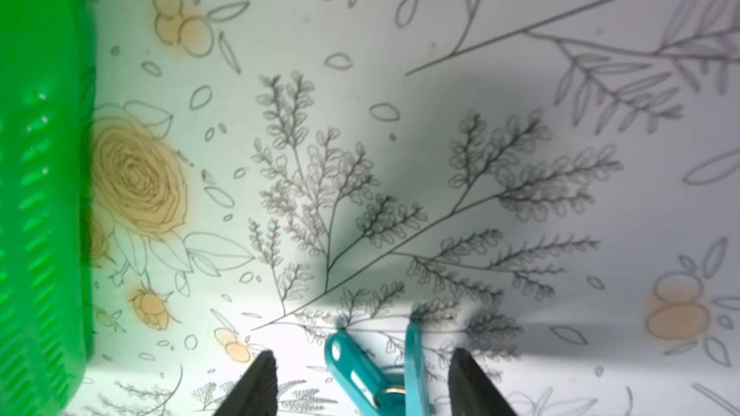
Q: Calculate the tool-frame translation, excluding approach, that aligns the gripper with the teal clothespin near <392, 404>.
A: right 1.1 cm and down 2.6 cm
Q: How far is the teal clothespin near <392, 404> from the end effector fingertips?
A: 2.9 cm
